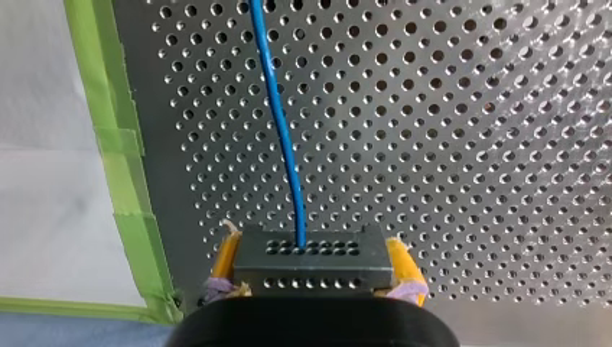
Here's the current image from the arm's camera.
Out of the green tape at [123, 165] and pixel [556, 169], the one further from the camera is the green tape at [123, 165].
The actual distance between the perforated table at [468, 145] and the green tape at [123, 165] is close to 30.0 cm.
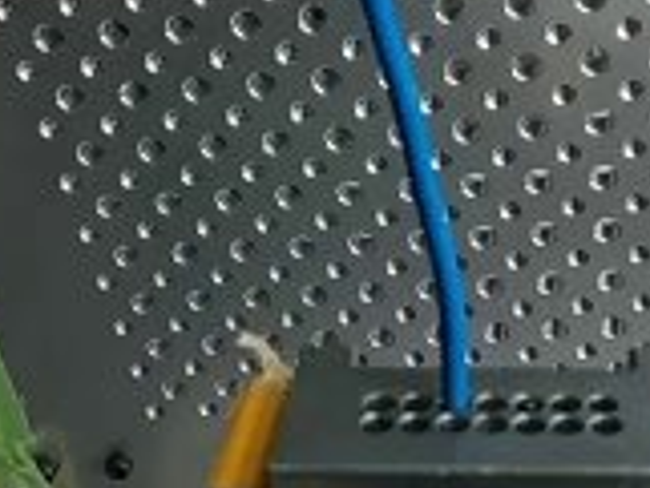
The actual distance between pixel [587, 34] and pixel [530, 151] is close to 4.2 cm.
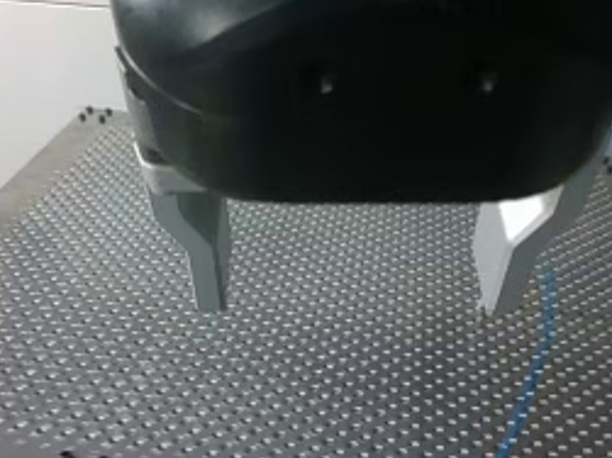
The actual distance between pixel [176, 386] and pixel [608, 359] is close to 40.4 cm.
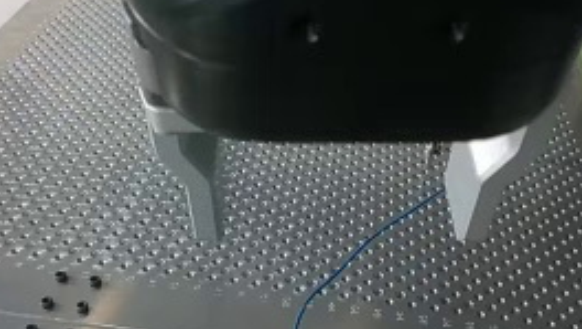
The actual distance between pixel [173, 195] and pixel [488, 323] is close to 32.8 cm.
